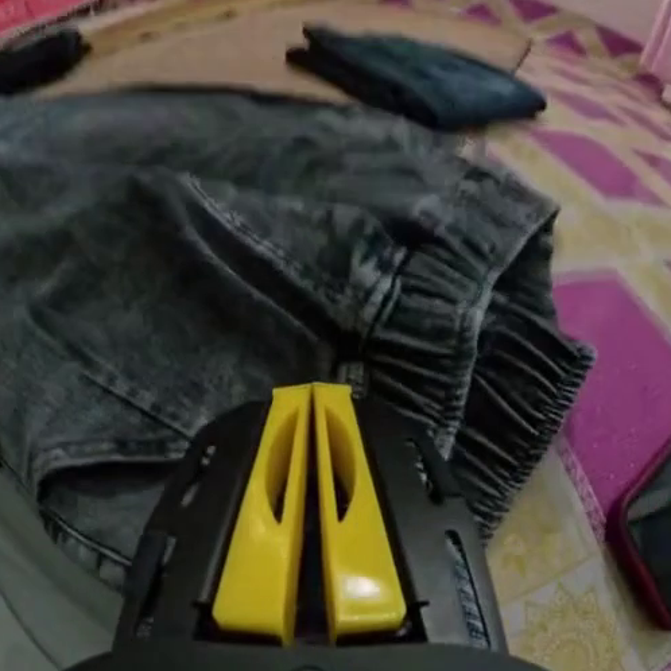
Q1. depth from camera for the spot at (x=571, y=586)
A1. 0.146 metres or so.

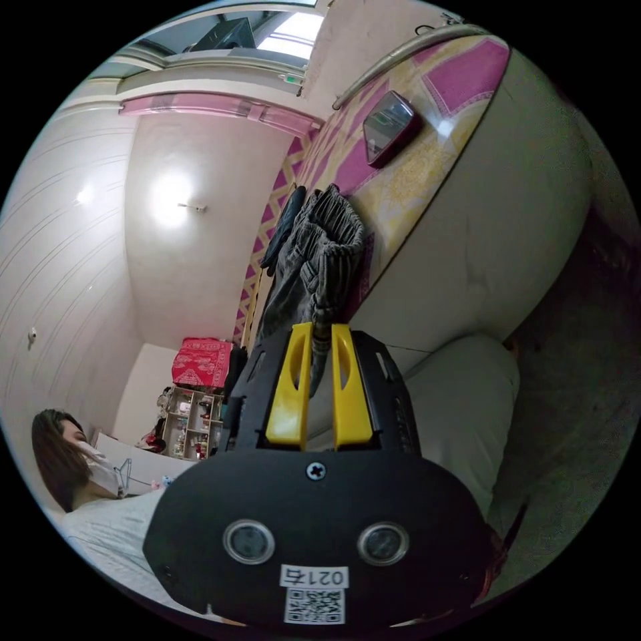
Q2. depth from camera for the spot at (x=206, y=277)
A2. 2.335 metres or so.

